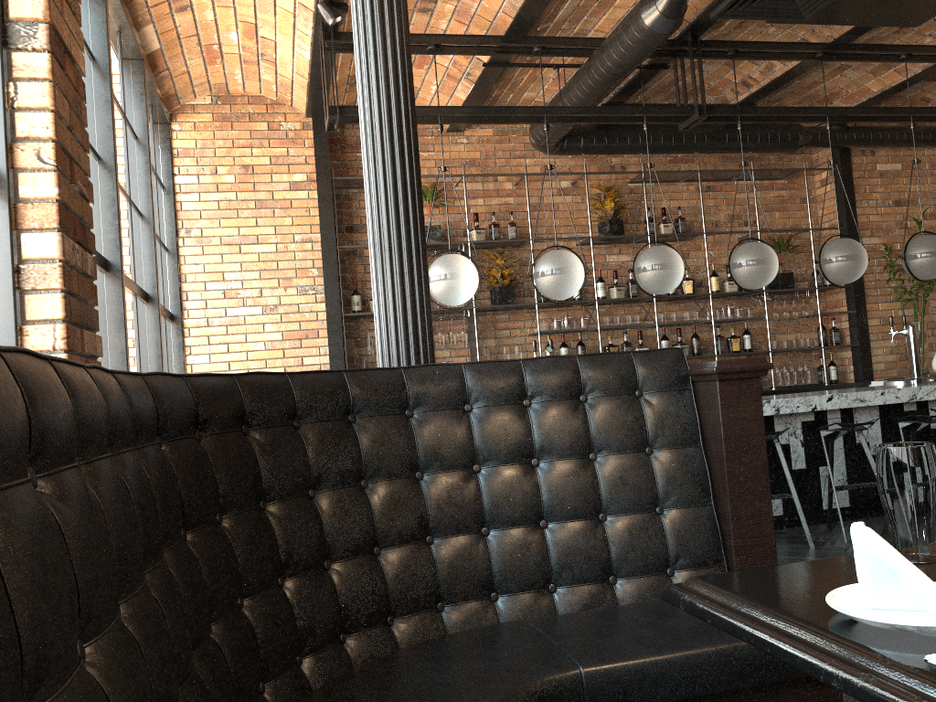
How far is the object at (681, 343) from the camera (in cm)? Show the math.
Endpoints: (678, 326), (685, 356)
Real span ≈ 28.7 cm
Span in the image = sqrt((685 - 678)^2 + (356 - 326)^2) = 31 px
Focal length ≈ 810 px
Distance = focal length * real span / span in the image = 810 * 28.7 / 31 = 749.9 cm
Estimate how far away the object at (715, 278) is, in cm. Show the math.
Endpoints: (714, 266), (716, 293)
Real span ≈ 26.1 cm
Span in the image = sqrt((716 - 714)^2 + (293 - 266)^2) = 27 px
Distance = focal length * real span / span in the image = 810 * 26.1 / 27 = 783.0 cm
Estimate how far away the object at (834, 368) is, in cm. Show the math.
Endpoints: (831, 354), (832, 384)
Real span ≈ 29.1 cm
Span in the image = sqrt((832 - 831)^2 + (384 - 354)^2) = 30 px
Distance = focal length * real span / span in the image = 810 * 29.1 / 30 = 785.7 cm
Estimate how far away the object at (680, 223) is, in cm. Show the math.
Endpoints: (678, 206), (681, 235)
Real span ≈ 26.9 cm
Span in the image = sqrt((681 - 678)^2 + (235 - 206)^2) = 29 px
Distance = focal length * real span / span in the image = 810 * 26.9 / 29 = 751.3 cm
